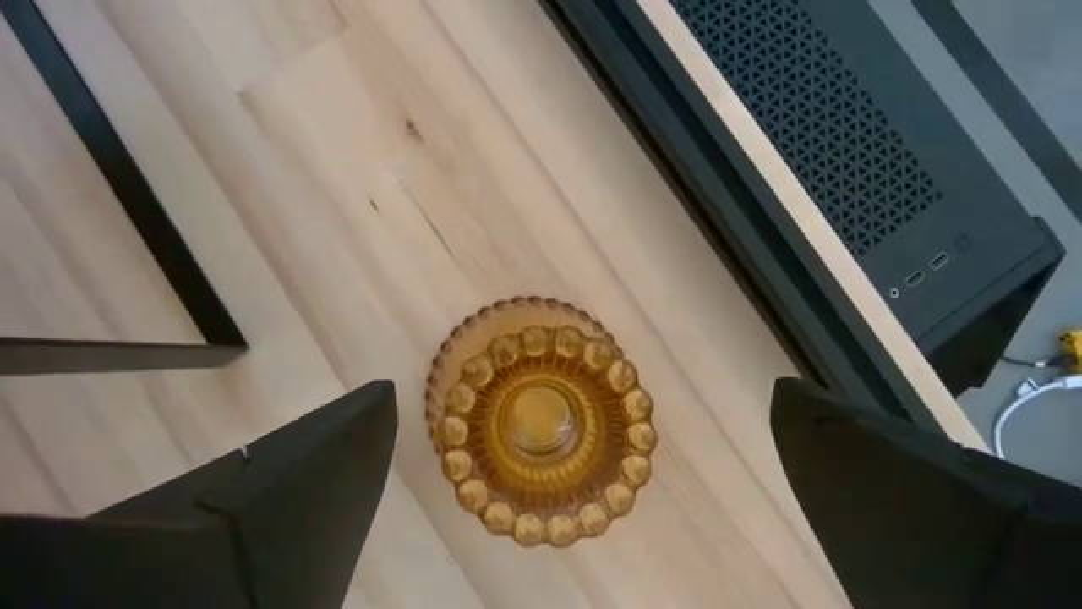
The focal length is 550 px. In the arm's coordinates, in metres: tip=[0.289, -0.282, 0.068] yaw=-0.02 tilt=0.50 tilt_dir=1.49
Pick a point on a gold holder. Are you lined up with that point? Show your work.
Gold holder: at (543, 489)
Where the gripper would land: (571, 396)
Error right in the picture ≈ -0.007 m
Error up in the picture ≈ -0.024 m
Picture right, in the arm's axes = (cos(yaw), sin(yaw)) = (cos(-0.02), sin(-0.02)) = (1.000, -0.020)
Picture up, in the arm's axes = (-sin(yaw), cos(yaw)) = (0.020, 1.000)
Move = error right * picture right + error up * picture up = -0.007 * (1.000, -0.020) + (-0.024) * (0.020, 1.000) = (-0.007, -0.024) m
New position = tip + move = (0.289, -0.282) + (-0.007, -0.024) = (0.282, -0.306) m
Length of the move = sqrt((-0.007)^2 + (-0.024)^2) = 0.025 m
Lined up (within 0.02 m)? 0.025 >= 0.02, so no
